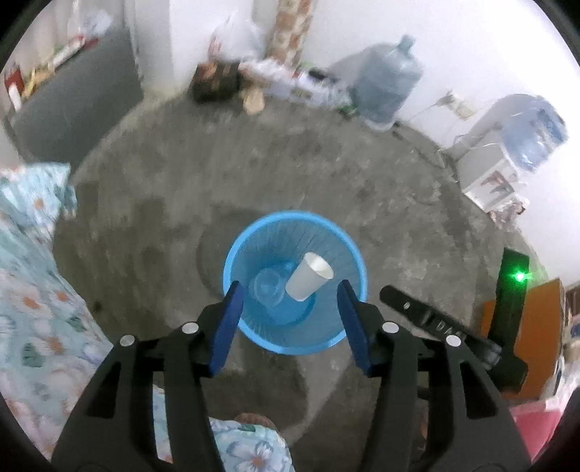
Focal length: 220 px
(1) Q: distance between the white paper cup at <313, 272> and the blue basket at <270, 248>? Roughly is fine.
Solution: 13 cm
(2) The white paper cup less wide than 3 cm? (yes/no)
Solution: no
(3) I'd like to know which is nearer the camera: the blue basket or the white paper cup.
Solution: the white paper cup
